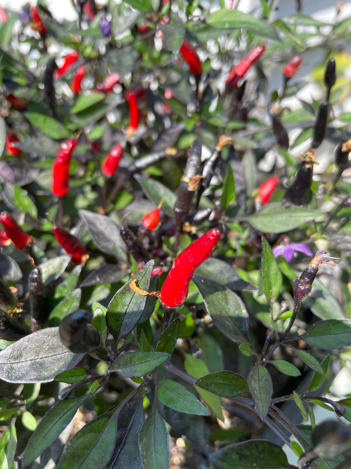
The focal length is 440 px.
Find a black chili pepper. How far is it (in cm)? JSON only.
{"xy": [187, 186], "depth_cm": 17.1}
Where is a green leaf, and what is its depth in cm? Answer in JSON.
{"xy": [128, 304], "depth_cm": 14.9}
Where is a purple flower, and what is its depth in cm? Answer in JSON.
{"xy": [291, 250], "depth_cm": 19.0}
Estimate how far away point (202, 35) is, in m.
0.201
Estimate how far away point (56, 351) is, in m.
0.145
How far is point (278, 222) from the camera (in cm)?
18.3
